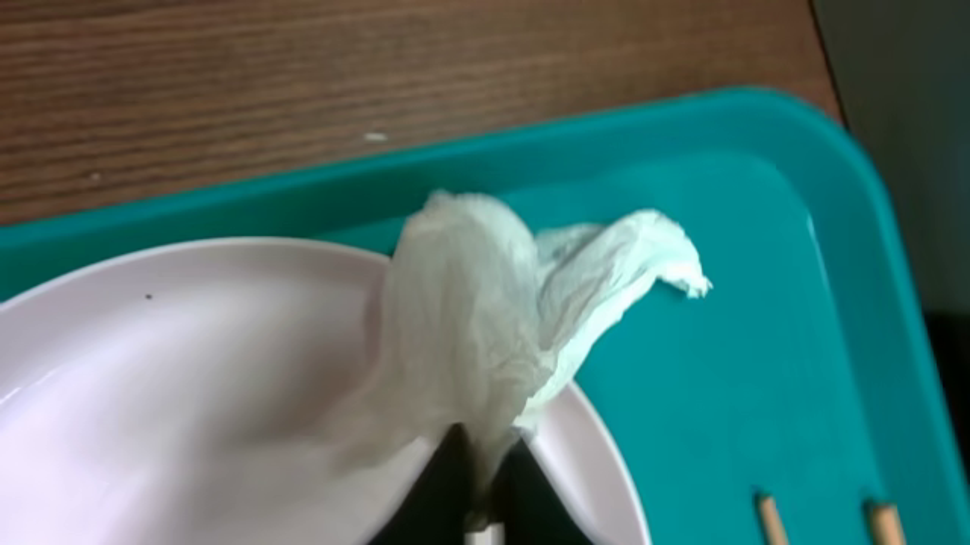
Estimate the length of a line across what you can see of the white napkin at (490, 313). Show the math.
True size ≈ 9.1 cm
Endpoints: (344, 444), (591, 225)
Apparent size = √((591 - 344)² + (444 - 225)²) = 330 px
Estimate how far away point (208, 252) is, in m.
0.110
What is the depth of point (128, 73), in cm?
13.2
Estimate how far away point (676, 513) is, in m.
0.148
